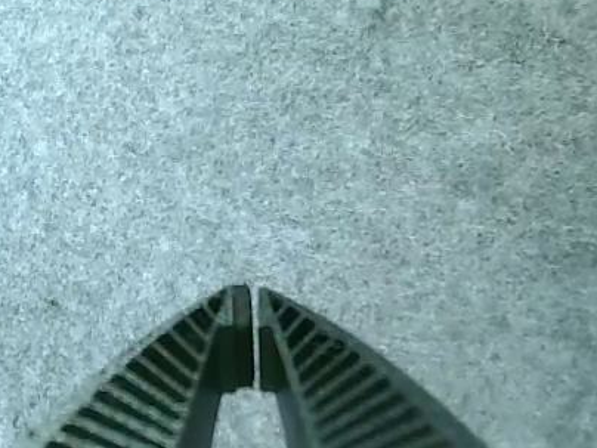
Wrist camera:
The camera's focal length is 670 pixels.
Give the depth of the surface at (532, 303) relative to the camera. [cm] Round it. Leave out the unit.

23

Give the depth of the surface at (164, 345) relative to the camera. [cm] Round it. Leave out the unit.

11

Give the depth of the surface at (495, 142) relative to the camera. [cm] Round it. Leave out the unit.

24

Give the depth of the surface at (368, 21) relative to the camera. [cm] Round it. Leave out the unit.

27

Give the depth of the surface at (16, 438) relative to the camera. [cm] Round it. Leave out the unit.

31

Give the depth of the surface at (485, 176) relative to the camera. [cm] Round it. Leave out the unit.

24

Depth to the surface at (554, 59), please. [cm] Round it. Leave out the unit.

24

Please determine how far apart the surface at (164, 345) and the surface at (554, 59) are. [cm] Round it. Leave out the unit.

19

